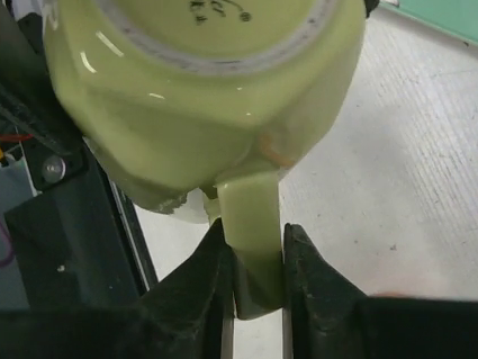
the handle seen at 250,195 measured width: 1.4 centimeters
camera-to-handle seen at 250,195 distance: 10.2 centimeters
